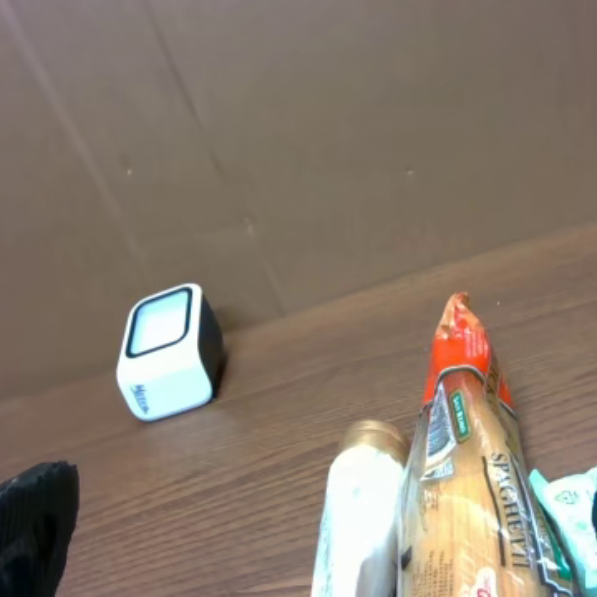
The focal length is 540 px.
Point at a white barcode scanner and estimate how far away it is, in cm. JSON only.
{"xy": [169, 359], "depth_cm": 52.4}
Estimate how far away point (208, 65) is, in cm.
56.0
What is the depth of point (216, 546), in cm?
36.1
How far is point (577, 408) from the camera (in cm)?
35.4
